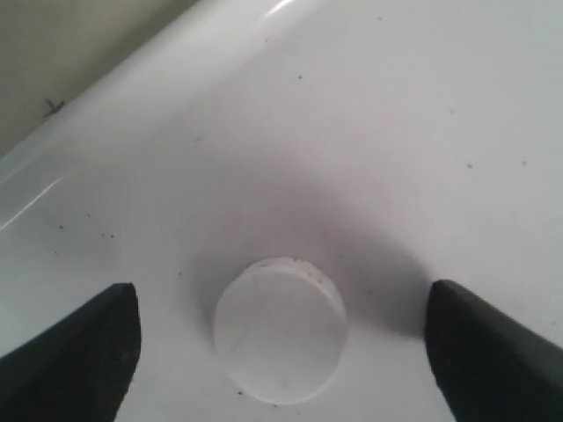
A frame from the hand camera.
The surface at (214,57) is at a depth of 13.6cm.
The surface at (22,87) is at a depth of 15.0cm.
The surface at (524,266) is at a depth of 12.3cm.
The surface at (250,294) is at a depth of 12.3cm.
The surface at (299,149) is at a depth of 13.3cm.
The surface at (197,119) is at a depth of 14.1cm.
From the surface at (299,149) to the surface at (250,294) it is 4.6cm.
